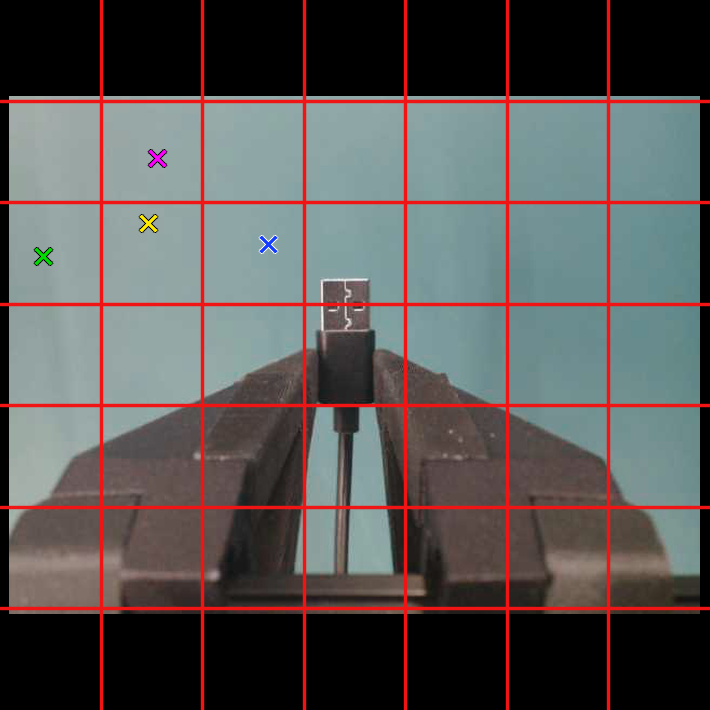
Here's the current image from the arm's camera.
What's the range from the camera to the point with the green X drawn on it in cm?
23.2cm.
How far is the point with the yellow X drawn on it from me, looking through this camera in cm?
23.2cm.
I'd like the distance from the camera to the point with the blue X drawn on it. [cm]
23.3cm.
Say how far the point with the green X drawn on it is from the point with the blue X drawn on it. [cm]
7.5cm.
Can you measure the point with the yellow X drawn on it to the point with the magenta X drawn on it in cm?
2.2cm.
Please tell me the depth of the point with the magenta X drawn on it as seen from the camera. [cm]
23.0cm.
